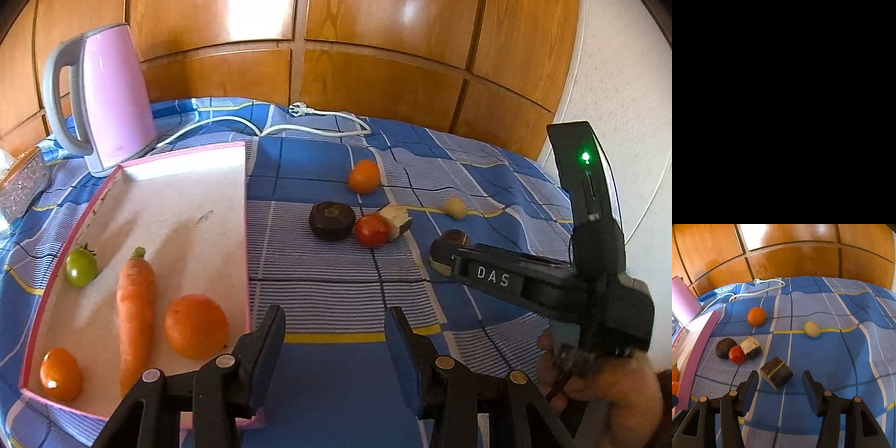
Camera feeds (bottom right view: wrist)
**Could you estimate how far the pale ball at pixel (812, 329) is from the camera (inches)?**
Roughly 6.4 inches

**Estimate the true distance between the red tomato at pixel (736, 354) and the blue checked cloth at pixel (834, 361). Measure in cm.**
Roughly 14.1 centimeters

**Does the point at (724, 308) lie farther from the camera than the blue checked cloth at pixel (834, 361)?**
Yes

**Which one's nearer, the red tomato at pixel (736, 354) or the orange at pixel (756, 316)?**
The red tomato

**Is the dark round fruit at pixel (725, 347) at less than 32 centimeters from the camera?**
Yes

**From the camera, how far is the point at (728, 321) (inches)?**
Roughly 10.0 inches

